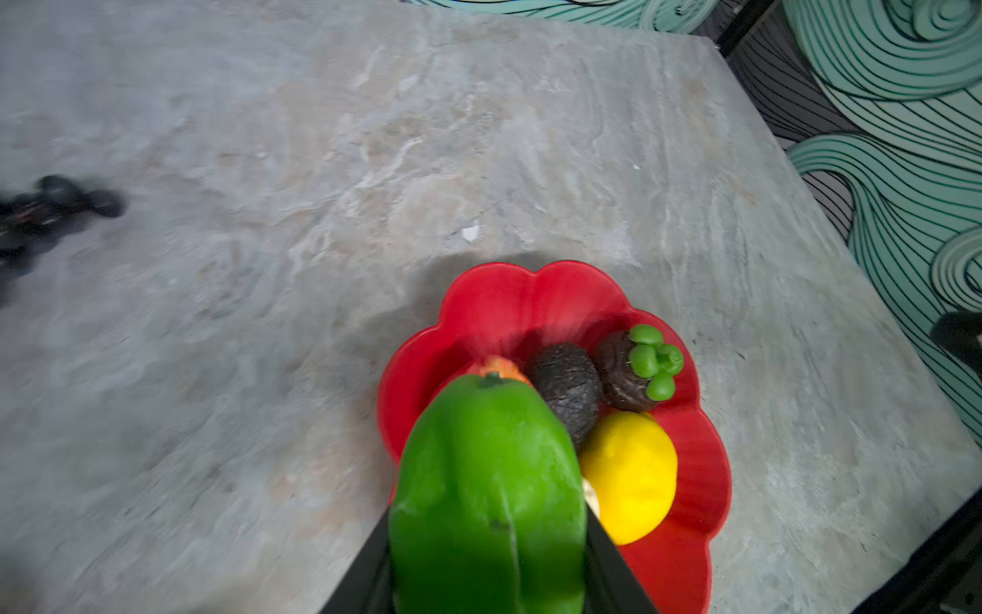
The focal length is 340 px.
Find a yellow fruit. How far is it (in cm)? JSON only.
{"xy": [629, 459], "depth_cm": 22.4}
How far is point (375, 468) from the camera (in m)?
0.238
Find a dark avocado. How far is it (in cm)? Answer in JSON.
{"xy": [560, 369], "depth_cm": 23.8}
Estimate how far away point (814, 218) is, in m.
0.500
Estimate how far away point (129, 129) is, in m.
0.274
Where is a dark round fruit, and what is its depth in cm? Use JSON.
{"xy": [625, 387], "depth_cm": 24.6}
